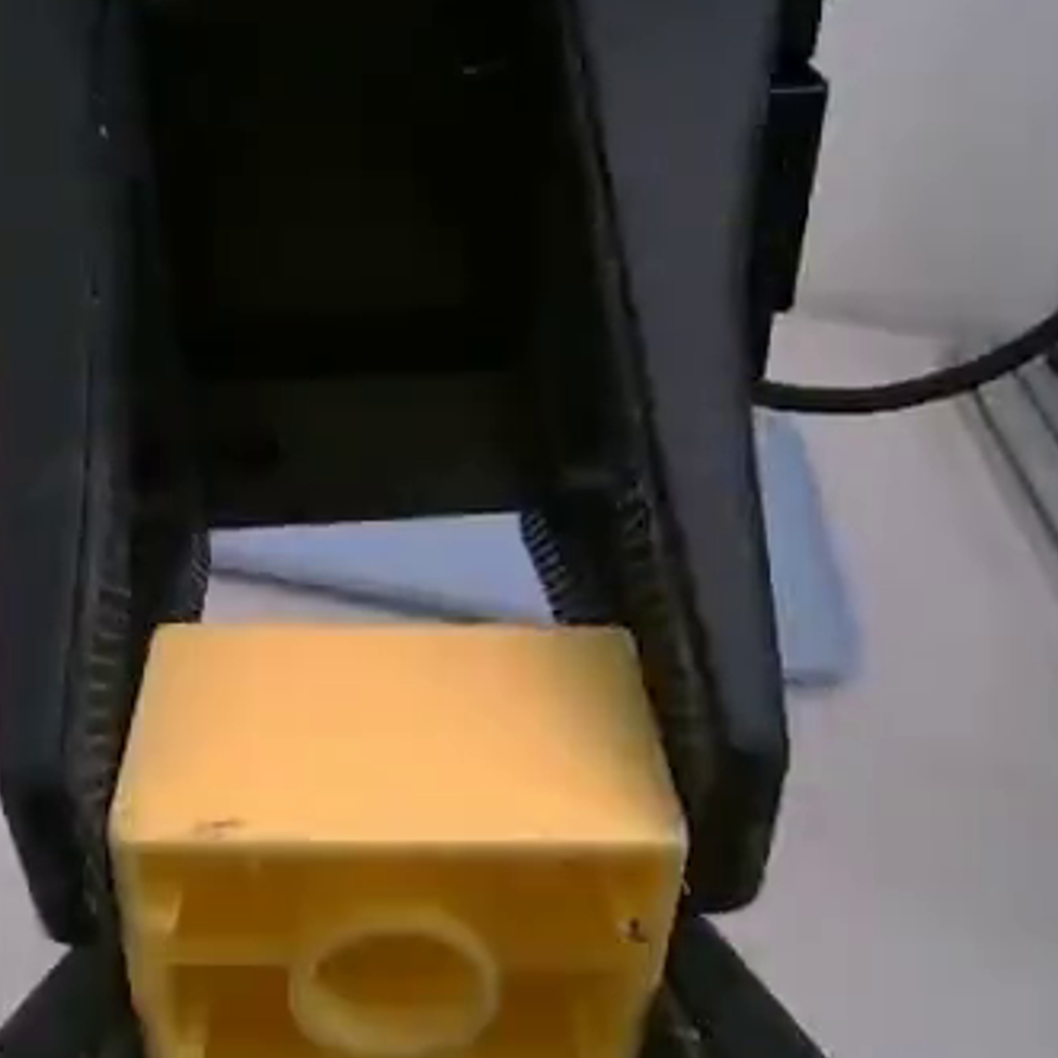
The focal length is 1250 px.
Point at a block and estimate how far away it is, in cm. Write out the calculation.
Pixel: (401, 842)
Edge pixels: (126, 938), (666, 938)
Size in pixels = 666 - 126 = 540 px
Actual size ~ 3.0 cm
Depth = focal length * actual size / size in pixels = 1250 * 3.0 / 540 = 6.9 cm
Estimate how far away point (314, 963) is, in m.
0.07
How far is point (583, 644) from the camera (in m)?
0.08
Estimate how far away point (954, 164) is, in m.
0.86
